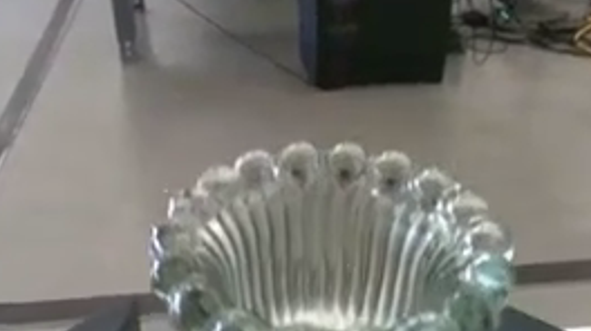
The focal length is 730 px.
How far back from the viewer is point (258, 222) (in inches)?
4.42

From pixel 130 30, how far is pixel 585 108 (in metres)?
1.642

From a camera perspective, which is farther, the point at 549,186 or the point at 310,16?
the point at 310,16

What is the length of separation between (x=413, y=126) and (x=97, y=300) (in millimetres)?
1141

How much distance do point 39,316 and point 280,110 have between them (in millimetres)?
1108

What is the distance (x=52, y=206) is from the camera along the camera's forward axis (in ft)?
6.457

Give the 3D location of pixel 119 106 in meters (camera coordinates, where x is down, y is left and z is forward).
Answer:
(-0.202, 0.607, 2.476)

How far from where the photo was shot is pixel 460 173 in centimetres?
206.9

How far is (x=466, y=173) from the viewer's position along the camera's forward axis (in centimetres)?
206.9

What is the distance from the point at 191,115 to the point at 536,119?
109.6cm

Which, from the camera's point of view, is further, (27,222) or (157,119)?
(157,119)

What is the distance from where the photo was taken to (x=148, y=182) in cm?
207.2

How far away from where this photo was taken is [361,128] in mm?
2299

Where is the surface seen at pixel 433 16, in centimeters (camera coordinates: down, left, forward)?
(-48.0, -44.2, 242.3)

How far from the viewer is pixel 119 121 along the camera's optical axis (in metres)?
2.381

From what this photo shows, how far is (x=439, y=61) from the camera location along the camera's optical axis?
8.255 feet
